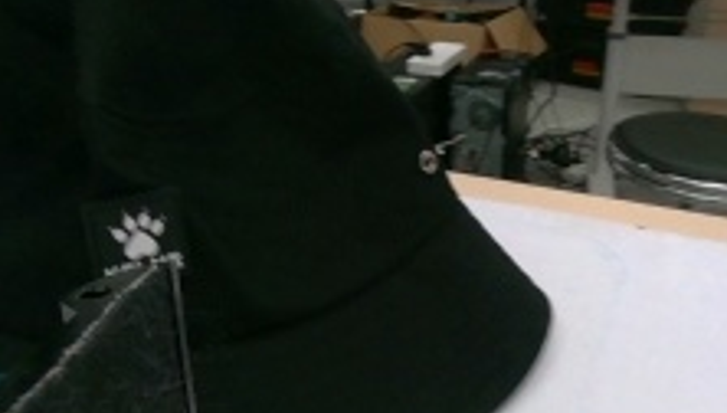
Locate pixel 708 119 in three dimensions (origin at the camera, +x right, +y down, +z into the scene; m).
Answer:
(0.631, -0.159, 1.261)

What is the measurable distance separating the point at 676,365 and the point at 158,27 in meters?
0.240

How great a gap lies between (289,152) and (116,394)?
0.675ft

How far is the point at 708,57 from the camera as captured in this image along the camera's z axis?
1752mm

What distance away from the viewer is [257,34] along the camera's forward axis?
27.6 centimetres

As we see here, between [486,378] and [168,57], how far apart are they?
0.539ft

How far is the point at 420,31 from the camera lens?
8.745ft

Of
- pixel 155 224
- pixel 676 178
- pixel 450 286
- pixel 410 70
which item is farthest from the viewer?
pixel 410 70

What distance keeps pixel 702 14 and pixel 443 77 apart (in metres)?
1.093

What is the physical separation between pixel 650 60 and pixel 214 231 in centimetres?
176.2

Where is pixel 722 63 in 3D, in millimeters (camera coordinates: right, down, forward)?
(909, -362, 1758)

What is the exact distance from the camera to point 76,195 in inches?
10.38

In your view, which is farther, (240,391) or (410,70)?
(410,70)

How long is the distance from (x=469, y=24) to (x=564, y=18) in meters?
0.426

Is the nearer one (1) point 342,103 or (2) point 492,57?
(1) point 342,103

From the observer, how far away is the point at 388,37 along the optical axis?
2.746 meters

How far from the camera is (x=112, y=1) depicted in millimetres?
252

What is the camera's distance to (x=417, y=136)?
288 mm

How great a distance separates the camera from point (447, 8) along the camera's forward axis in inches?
117.58

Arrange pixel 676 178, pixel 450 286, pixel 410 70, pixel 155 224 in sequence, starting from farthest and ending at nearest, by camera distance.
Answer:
pixel 410 70, pixel 676 178, pixel 450 286, pixel 155 224

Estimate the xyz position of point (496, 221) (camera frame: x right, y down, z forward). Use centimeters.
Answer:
(7.9, 0.9, 41.5)

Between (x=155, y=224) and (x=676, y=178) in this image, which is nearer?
(x=155, y=224)

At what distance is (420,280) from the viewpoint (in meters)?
0.277
